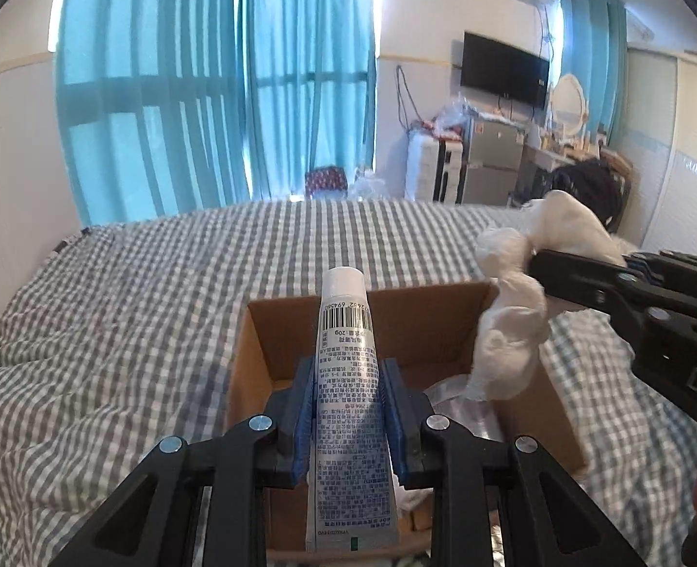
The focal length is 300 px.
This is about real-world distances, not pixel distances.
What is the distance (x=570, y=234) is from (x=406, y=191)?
2.076m

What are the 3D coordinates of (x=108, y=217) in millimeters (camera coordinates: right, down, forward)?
(-748, -213, 693)

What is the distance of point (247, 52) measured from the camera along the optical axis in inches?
58.41

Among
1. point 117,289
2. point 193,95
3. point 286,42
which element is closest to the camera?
point 117,289

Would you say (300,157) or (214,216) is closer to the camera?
(214,216)

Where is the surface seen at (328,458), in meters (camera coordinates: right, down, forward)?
(-0.006, 0.054, 0.081)

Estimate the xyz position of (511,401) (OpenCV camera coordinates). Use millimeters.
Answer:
(133, 95, 203)

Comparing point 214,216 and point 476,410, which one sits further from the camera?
point 214,216

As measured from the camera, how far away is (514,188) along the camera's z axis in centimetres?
170.1

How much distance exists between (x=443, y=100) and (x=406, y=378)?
2.050 m

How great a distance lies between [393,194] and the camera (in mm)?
2133

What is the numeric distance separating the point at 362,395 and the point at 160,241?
1.728 feet

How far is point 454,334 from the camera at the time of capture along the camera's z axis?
271 millimetres

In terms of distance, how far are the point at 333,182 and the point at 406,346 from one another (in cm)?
192.6

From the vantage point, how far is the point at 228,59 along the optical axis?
4.422 ft

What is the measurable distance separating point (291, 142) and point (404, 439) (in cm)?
222.1

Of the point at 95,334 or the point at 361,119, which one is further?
the point at 361,119

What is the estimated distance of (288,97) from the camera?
176.8 centimetres

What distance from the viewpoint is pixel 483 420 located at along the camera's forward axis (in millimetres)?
199

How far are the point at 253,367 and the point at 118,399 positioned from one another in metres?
0.181

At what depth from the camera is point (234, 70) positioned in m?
1.477

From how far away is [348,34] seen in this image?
1.515 metres

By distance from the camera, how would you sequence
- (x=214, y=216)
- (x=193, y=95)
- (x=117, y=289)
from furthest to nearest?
1. (x=193, y=95)
2. (x=214, y=216)
3. (x=117, y=289)
